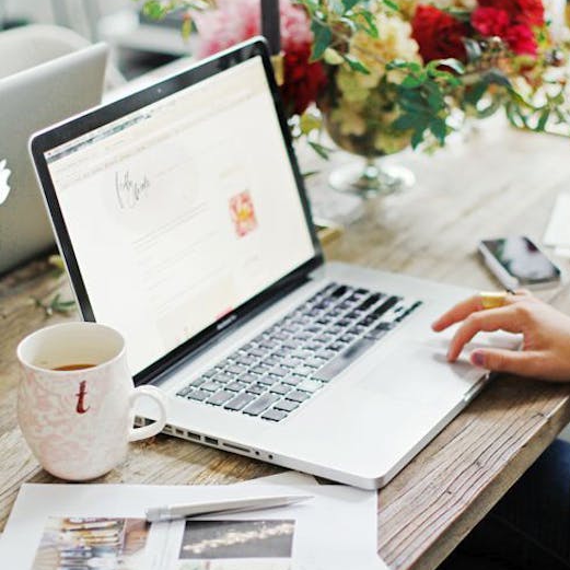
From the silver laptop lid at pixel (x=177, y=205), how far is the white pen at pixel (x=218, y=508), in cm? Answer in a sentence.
The white pen at pixel (x=218, y=508) lies at a distance from the silver laptop lid at pixel (x=177, y=205) of about 31.2 cm.
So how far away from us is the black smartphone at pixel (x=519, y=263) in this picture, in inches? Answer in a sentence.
Looking through the camera, the black smartphone at pixel (x=519, y=263) is about 66.2 in away.
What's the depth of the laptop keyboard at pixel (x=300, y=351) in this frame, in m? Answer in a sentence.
Along the camera's viewing axis, the laptop keyboard at pixel (x=300, y=351) is 1.515 m out.
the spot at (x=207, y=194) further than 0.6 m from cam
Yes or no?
yes
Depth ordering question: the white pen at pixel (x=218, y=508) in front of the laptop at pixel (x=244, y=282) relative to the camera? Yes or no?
yes
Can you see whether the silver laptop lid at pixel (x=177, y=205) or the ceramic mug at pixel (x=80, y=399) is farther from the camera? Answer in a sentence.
Of the silver laptop lid at pixel (x=177, y=205) and the ceramic mug at pixel (x=80, y=399), the one farther from the camera is the silver laptop lid.
